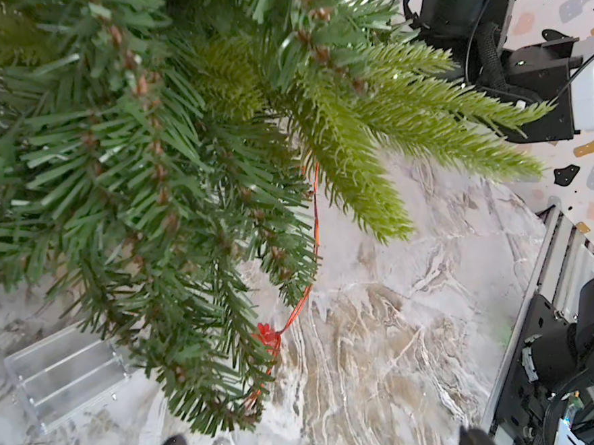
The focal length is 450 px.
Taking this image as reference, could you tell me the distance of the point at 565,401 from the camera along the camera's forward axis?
0.52 meters

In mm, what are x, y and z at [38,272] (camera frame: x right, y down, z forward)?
(-85, 15, 160)

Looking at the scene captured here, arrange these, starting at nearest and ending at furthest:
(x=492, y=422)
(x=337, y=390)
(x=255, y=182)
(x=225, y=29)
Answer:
(x=225, y=29), (x=255, y=182), (x=337, y=390), (x=492, y=422)

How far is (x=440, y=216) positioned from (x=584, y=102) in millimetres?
285

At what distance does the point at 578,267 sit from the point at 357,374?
457 millimetres

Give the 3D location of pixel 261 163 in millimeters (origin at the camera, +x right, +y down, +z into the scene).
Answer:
(-13, -21, 171)

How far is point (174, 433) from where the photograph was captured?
1.110 ft

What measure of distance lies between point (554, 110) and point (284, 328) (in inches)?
10.79

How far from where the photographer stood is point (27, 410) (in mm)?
309

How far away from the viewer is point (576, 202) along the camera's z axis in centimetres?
71.2

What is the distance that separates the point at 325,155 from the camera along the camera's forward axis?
17.3 centimetres

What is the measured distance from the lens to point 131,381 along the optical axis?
1.123ft

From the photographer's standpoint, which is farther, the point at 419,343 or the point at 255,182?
the point at 419,343

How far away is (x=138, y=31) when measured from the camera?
0.14m

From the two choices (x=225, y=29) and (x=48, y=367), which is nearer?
(x=225, y=29)

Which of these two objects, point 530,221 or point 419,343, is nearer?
point 419,343

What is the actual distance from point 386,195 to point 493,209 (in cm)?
54.5

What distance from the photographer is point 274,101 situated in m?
0.17

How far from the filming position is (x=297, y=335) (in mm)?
416

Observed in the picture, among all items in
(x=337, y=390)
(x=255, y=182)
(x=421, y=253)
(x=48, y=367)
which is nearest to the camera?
(x=255, y=182)

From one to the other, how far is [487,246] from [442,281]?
0.12 m

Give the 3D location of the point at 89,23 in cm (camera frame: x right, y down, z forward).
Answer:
(-5.7, -5.2, 12.7)

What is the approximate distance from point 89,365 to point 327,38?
0.29 metres
